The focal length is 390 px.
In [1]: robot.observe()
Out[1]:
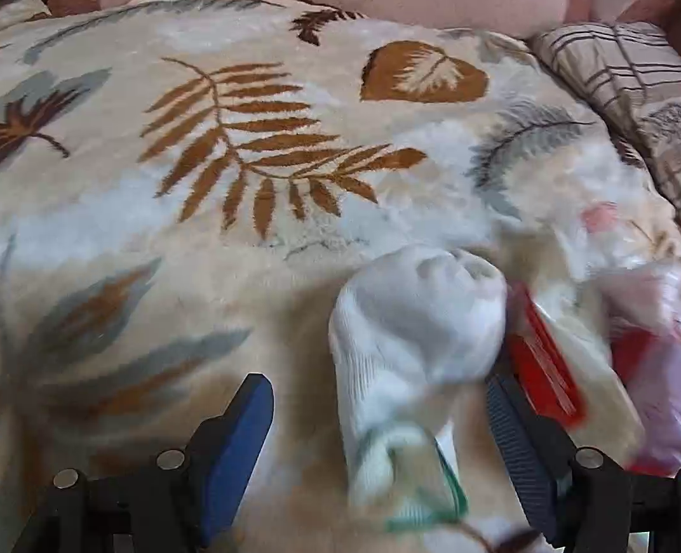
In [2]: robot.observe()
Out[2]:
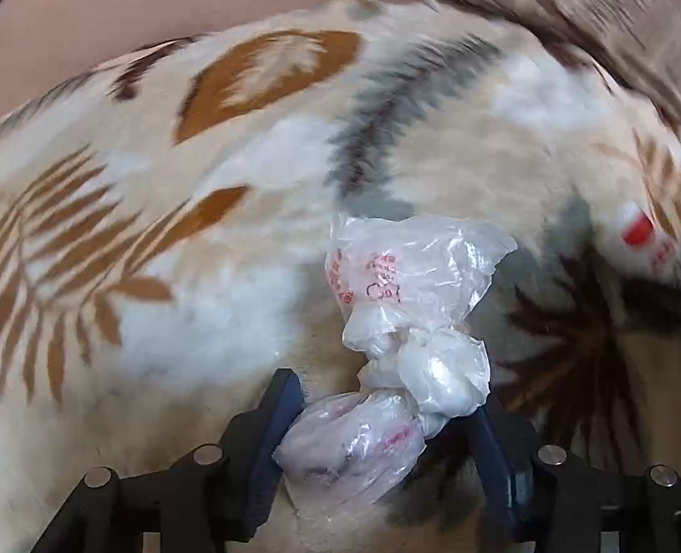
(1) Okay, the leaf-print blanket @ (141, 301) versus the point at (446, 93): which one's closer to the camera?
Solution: the leaf-print blanket @ (141, 301)
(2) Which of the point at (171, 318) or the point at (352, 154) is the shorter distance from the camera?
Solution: the point at (171, 318)
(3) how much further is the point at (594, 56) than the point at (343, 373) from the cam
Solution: around 14.2cm
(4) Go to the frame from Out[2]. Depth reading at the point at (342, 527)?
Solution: around 9.5cm
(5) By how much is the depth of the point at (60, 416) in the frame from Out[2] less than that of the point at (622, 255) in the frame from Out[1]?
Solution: 3.9cm
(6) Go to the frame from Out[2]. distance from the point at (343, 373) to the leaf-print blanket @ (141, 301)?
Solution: around 7.8cm
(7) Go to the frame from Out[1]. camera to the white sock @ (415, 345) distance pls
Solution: around 10.2cm
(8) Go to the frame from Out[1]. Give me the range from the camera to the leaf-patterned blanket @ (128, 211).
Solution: around 15.6cm
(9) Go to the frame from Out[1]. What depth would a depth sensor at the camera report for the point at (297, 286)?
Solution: around 16.2cm
